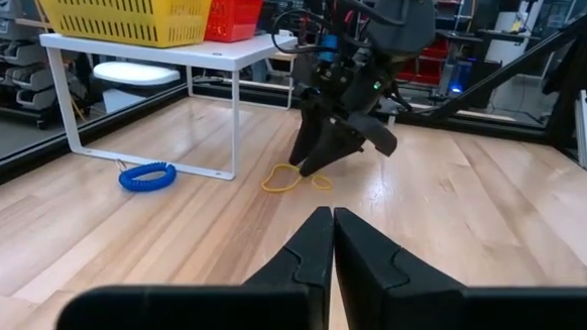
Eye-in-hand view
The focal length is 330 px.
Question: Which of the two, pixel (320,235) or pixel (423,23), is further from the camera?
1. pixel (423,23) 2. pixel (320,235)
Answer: 1. pixel (423,23)

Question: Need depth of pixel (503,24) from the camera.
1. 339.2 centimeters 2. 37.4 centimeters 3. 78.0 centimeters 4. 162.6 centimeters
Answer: 1. 339.2 centimeters

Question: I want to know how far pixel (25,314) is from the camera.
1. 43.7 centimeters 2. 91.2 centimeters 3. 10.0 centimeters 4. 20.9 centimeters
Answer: 4. 20.9 centimeters

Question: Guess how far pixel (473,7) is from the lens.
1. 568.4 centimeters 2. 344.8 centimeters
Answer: 2. 344.8 centimeters

